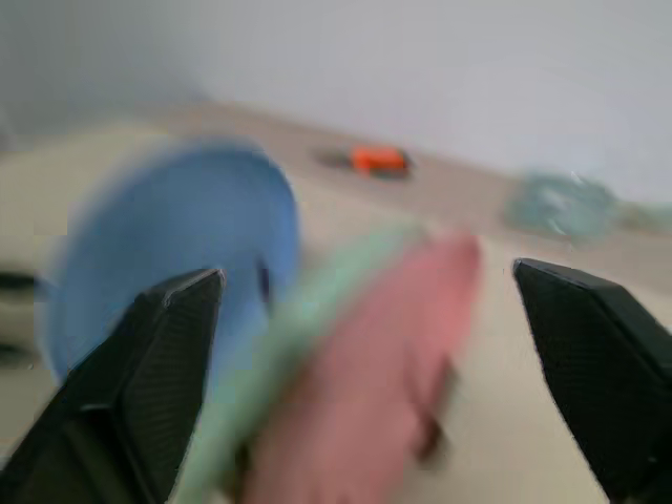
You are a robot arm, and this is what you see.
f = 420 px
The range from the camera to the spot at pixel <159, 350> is 7 centimeters.
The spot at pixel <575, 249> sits 49 centimeters from the camera.
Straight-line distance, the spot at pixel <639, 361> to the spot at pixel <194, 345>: 8 centimeters.
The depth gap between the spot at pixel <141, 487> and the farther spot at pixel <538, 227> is 46 centimeters.
